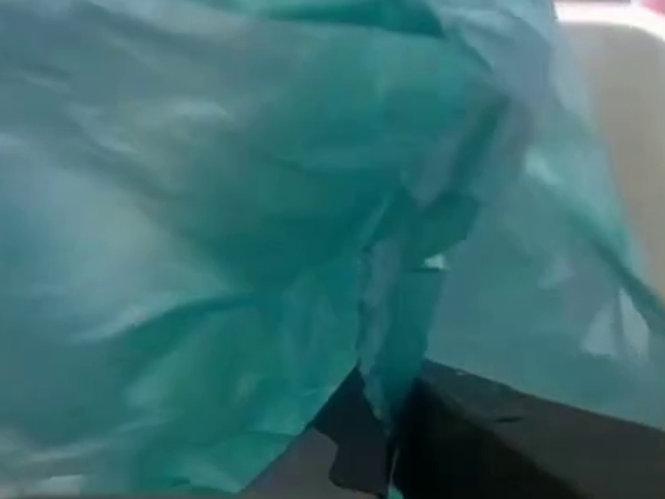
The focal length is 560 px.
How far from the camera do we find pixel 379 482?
5.9 centimetres

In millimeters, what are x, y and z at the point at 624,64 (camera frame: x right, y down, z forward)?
(109, -69, 212)

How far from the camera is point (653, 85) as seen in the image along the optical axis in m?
0.207

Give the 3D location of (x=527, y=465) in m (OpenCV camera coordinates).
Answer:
(0.018, 0.019, 0.049)

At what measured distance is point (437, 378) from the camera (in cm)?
8.6

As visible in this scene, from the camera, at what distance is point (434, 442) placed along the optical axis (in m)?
0.074

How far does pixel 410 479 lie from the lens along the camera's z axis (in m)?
0.085

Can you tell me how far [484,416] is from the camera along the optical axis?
0.064 metres

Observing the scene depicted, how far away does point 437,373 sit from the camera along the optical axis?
3.53 inches

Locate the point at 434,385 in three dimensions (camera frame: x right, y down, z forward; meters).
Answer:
(0.015, 0.020, 0.081)

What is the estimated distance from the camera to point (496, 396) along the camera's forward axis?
0.075 m

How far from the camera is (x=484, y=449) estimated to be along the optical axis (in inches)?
2.31
